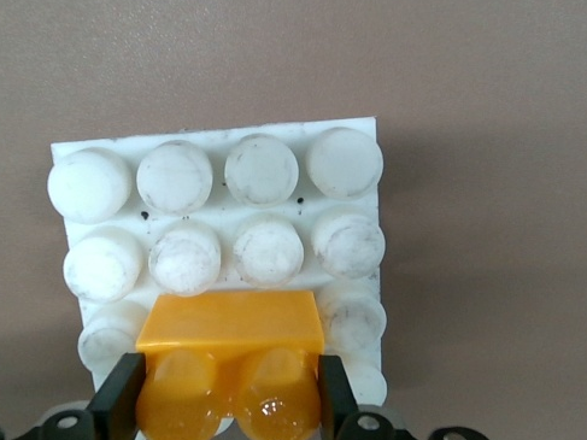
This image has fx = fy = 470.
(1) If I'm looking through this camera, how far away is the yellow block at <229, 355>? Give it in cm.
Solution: 15.2 cm
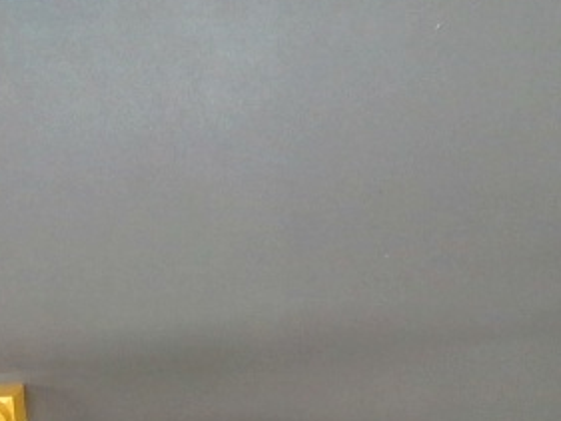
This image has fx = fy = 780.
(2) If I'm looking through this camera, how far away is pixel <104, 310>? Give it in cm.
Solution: 54.8 cm
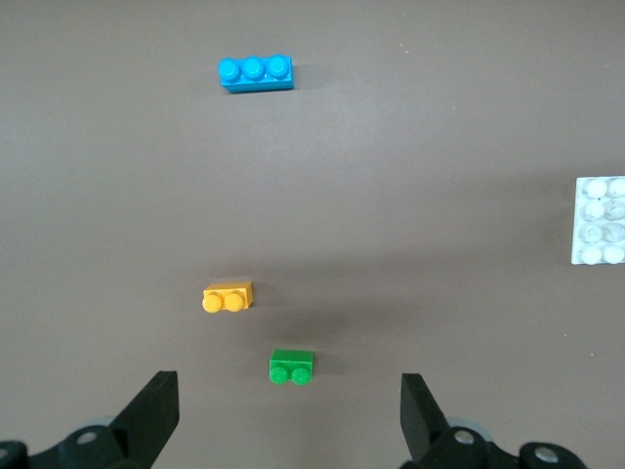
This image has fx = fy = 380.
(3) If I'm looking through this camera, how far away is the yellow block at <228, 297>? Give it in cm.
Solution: 52.8 cm
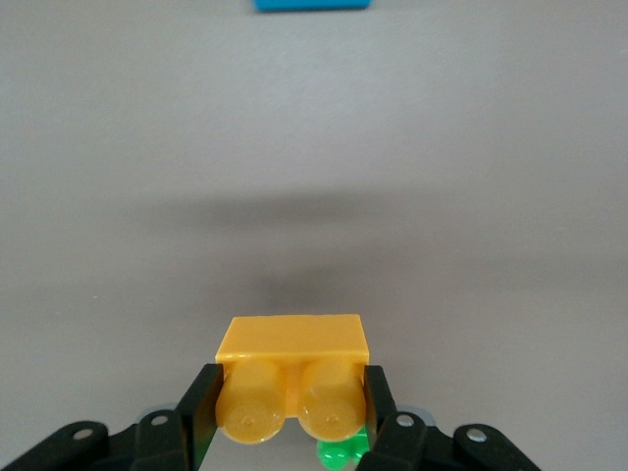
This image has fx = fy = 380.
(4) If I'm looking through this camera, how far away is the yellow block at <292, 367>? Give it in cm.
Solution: 15.3 cm
